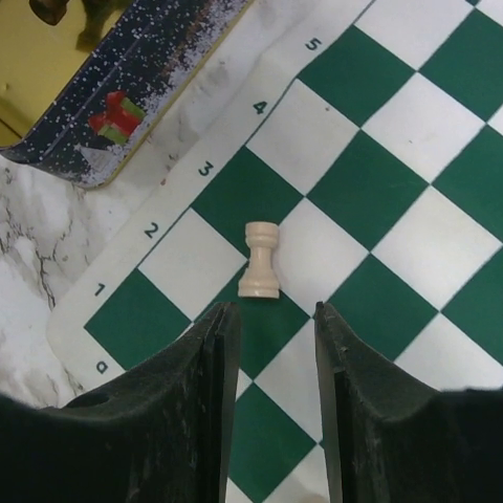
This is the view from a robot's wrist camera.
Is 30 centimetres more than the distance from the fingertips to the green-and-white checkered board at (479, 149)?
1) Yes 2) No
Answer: 1
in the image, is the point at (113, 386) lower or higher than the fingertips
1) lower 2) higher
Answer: 1
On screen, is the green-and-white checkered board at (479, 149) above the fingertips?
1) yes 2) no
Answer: 1
